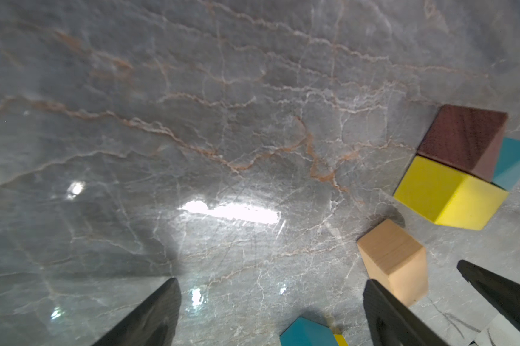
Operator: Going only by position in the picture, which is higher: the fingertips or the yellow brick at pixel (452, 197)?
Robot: The yellow brick at pixel (452, 197).
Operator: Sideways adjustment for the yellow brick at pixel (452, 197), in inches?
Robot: Right by 3.8 in.
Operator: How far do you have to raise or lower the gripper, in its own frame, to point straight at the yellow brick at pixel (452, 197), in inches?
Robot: Up by 1.2 in.
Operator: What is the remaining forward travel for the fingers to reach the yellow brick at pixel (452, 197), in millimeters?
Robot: 28 mm.
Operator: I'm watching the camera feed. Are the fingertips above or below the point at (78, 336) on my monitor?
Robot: Above.
